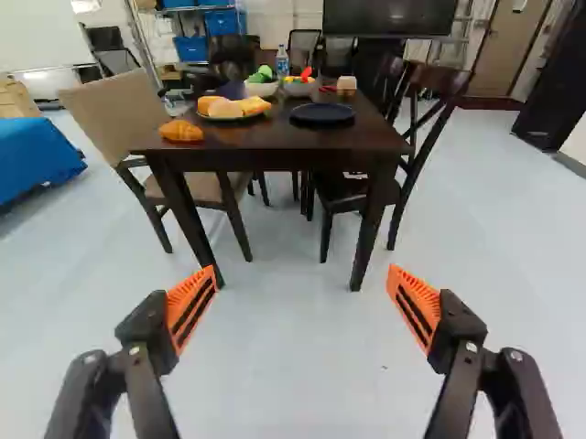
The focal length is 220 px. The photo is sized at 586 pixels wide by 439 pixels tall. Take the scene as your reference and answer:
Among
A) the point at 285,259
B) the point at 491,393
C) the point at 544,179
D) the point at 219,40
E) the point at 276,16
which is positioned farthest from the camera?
the point at 276,16

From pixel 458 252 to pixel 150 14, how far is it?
451.8 centimetres

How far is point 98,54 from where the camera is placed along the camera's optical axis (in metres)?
2.26

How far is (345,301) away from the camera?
3.383ft

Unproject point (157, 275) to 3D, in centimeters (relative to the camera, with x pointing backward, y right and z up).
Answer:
(-118.6, -79.3, -26.7)

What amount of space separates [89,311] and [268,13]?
437.2 cm

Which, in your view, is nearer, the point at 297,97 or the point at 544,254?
the point at 297,97

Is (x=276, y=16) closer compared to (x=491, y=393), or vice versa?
(x=491, y=393)

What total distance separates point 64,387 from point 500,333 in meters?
1.31

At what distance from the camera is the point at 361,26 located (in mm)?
2987

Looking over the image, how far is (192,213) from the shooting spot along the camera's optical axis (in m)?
0.77

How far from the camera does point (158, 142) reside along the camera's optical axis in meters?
0.63

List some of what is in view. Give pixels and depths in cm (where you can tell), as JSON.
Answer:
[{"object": "empty dark plate", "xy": [322, 114]}, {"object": "dark chair", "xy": [442, 81], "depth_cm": 78.1}, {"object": "dark table", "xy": [274, 136], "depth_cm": 66.6}, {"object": "beige chair", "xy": [120, 114], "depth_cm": 85.9}, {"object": "croissant", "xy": [181, 131], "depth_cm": 62.2}, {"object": "bottle", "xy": [281, 62], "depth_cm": 108.8}]

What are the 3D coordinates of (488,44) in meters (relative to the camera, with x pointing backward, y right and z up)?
(-3.412, 3.049, 2.987)

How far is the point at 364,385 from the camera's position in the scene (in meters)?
0.78

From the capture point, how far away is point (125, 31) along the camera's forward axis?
346.5 centimetres

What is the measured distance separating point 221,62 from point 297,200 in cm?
261.2

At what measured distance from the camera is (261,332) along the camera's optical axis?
3.052 ft
